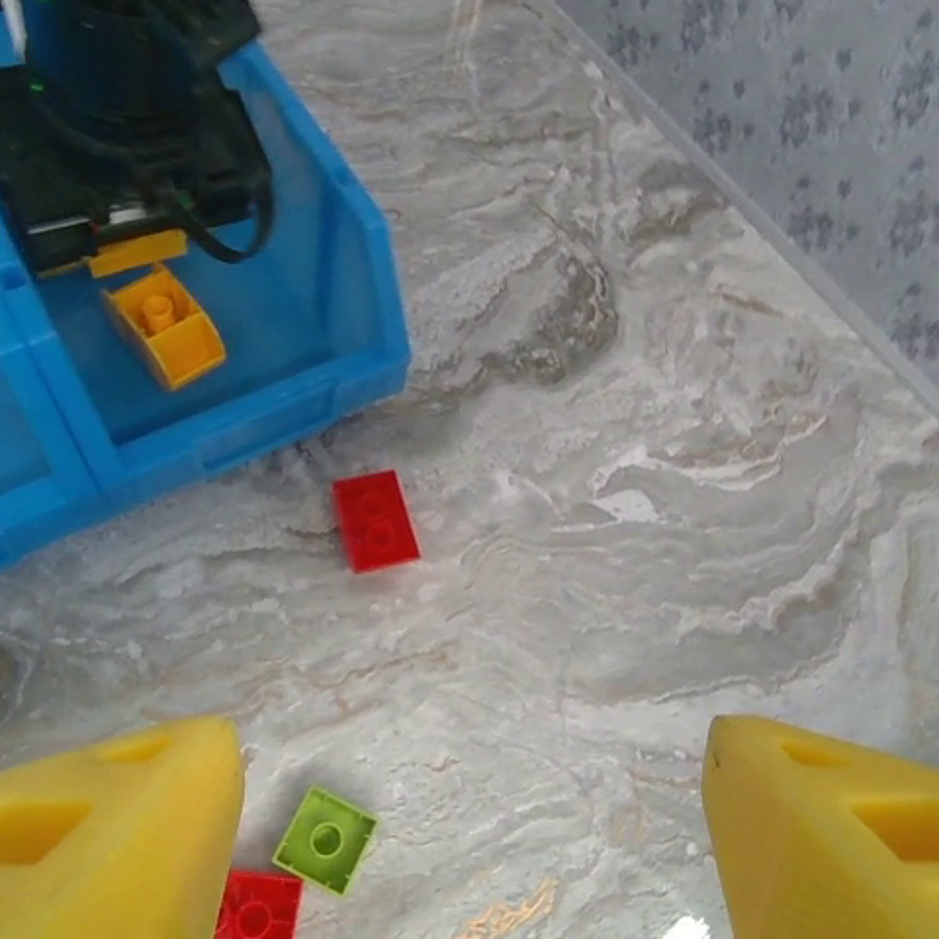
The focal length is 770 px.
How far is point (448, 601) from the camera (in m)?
0.379
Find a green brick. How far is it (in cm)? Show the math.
Position in the image: (325, 838)
Endpoints: (289, 822), (361, 858)
Size in the image = √((361 − 289)² + (858 − 822)²) = 80 px
Actual size ≈ 3.2 cm
Depth = focal length × actual size ÷ size in the image = 770 × 3.2 ÷ 80 = 30.8 cm
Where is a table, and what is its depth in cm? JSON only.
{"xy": [707, 490], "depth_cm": 43.6}
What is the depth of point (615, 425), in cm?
44.3
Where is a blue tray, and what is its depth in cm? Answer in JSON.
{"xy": [315, 372], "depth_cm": 35.6}
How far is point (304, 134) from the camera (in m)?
0.346
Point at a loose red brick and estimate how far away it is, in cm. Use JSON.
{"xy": [376, 521], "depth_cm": 36.7}
